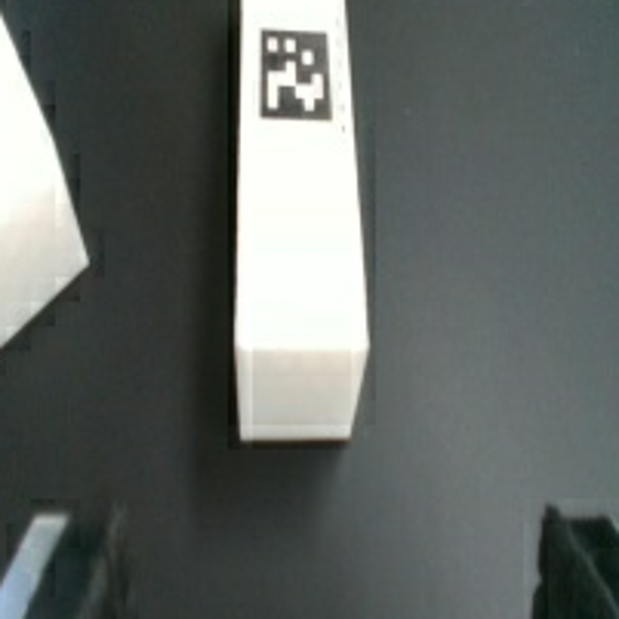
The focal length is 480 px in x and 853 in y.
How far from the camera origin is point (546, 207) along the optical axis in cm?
16.7

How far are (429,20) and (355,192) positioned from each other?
9.1 cm

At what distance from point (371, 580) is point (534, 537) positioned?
4.5 centimetres

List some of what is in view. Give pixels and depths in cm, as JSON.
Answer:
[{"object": "black-and-white tag", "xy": [294, 75], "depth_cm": 13.4}, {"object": "long white square-section leg block", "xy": [303, 220], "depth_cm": 11.8}]

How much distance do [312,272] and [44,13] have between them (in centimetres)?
12.6

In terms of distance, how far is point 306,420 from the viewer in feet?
0.416

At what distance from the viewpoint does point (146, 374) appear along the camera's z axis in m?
0.136

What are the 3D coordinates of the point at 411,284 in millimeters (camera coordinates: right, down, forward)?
(32, -4, 153)

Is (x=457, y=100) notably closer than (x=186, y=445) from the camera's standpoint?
No

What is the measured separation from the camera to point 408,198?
0.535 ft

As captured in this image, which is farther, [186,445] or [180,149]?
[180,149]

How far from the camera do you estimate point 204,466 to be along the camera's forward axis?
0.424 ft

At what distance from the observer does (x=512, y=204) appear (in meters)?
0.166

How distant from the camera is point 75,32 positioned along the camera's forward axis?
0.173 m

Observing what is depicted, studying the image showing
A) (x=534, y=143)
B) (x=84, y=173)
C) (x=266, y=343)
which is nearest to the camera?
(x=266, y=343)

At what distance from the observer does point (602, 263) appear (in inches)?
6.36

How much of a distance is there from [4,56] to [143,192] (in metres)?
0.042

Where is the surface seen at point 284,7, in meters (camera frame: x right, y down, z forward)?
(-0.007, -0.050, 0.142)
